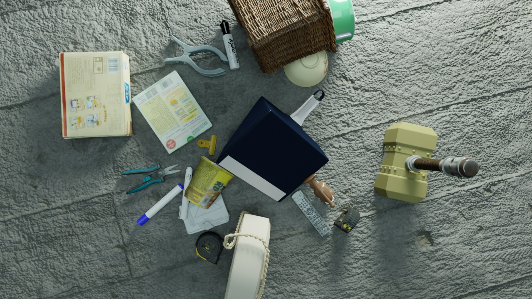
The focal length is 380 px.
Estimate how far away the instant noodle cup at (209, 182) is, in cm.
92.9
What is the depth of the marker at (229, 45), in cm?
97.1
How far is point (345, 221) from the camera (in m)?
0.950
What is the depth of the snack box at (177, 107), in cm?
96.3
